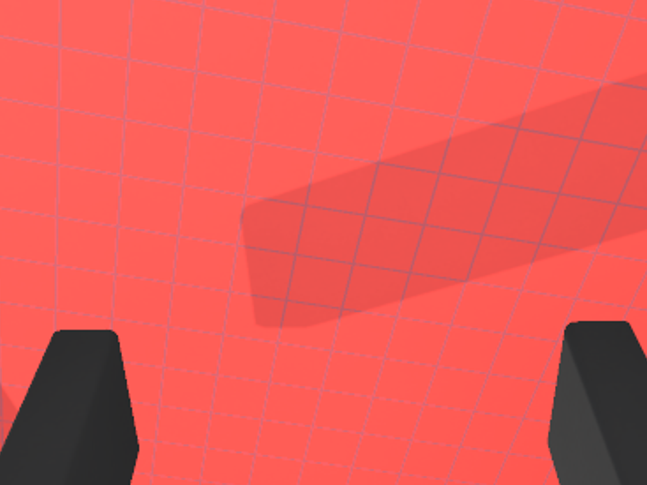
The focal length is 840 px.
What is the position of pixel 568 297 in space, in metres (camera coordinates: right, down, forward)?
(0.039, 0.009, 0.133)

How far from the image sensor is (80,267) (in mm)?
131

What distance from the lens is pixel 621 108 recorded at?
0.115 meters

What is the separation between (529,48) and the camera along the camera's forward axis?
4.34 inches

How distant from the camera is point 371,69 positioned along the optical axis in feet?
0.369

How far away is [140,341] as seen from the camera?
0.458ft

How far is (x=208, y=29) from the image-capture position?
109mm

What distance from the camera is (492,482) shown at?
0.158 meters

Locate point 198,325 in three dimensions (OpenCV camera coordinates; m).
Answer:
(-0.020, 0.013, 0.138)

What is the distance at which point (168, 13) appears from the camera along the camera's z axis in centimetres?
10.8

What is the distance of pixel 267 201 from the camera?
12.4cm

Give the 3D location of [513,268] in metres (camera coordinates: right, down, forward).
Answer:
(0.030, 0.004, 0.130)
